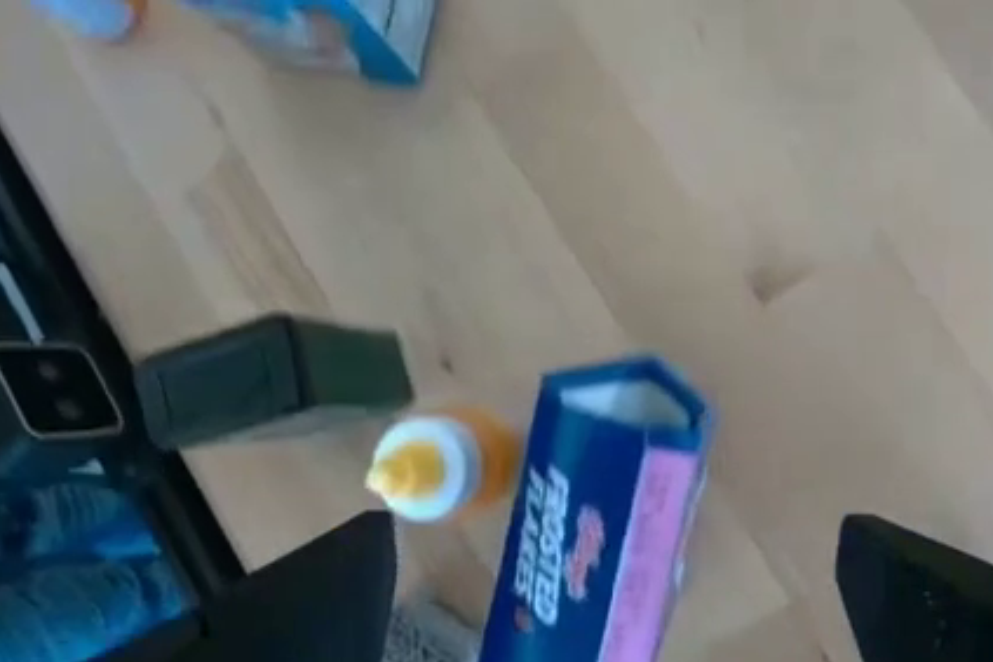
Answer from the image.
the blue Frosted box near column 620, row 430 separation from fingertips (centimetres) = 4.9
